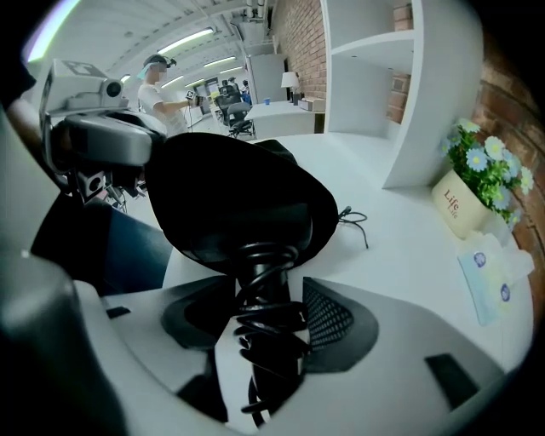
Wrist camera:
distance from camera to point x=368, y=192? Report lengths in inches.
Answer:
7.6
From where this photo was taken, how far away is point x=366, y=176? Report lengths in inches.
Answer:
8.6
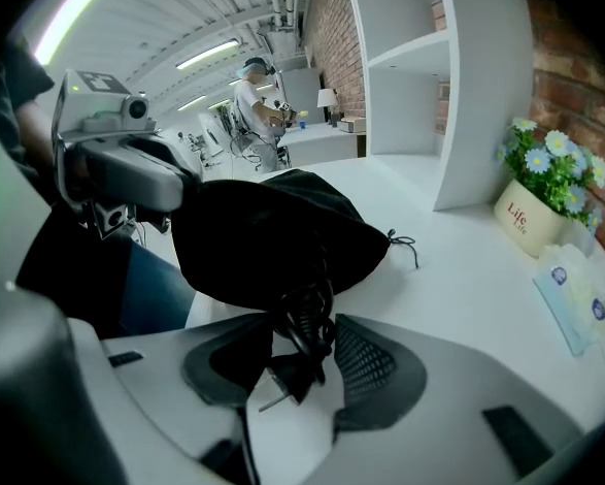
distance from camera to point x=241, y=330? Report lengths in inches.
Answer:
3.0
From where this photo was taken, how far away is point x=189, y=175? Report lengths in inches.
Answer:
3.4
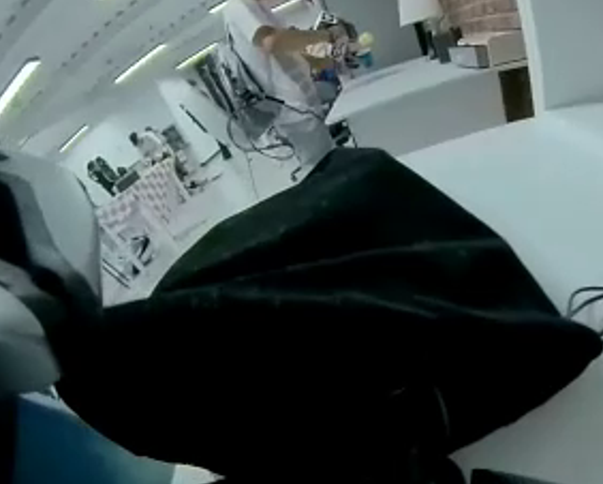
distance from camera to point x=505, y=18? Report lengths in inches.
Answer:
32.7
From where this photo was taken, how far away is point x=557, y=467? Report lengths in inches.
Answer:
2.8
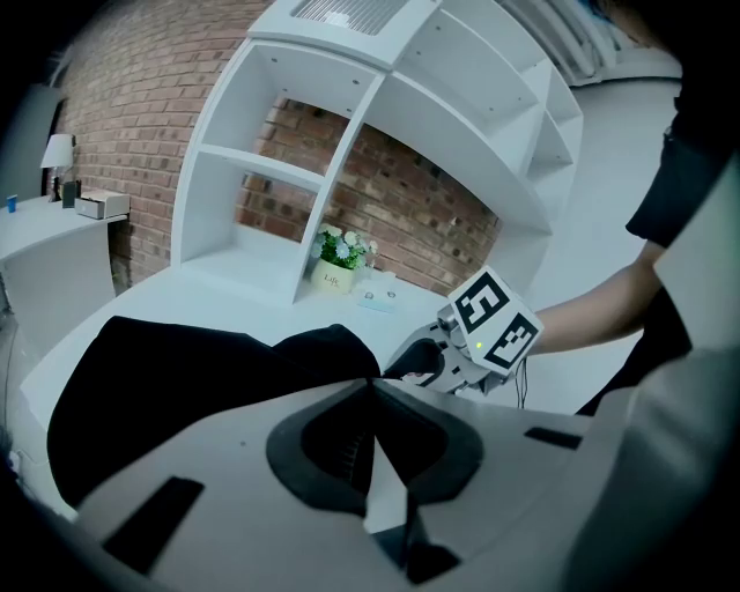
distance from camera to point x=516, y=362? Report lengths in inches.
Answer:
5.4
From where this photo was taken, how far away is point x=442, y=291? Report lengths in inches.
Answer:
32.2
